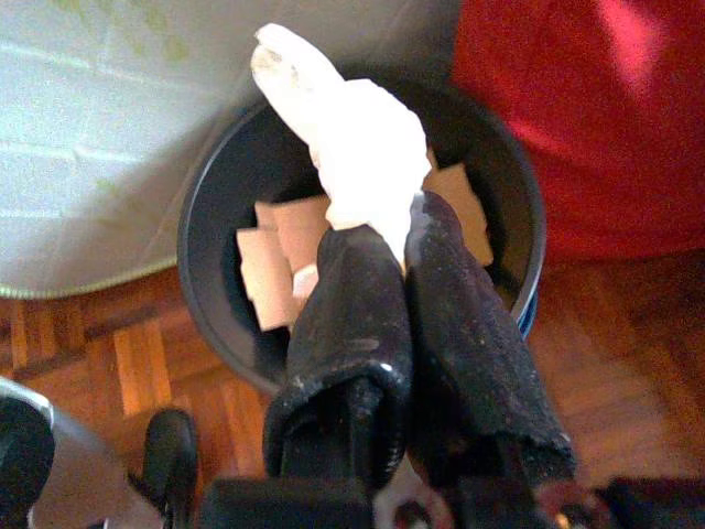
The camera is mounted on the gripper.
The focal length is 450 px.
The crumpled white tissue located at <347, 137> is at a depth of 0.087m.
Depth-wise, the surface at <700, 456> exceeds the surface at <32, 406> by 0.202m.
The crumpled white tissue located at <347, 137> and the surface at <32, 406> are 0.352m apart.
The surface at <228, 278> lies at roughly 0.427m from the camera.
The surface at <129, 376> sits 0.656m from the camera.
Judging by eye, the surface at <366, 226> is 0.076m from the camera.
The surface at <102, 402> lies at roughly 0.651m from the camera.
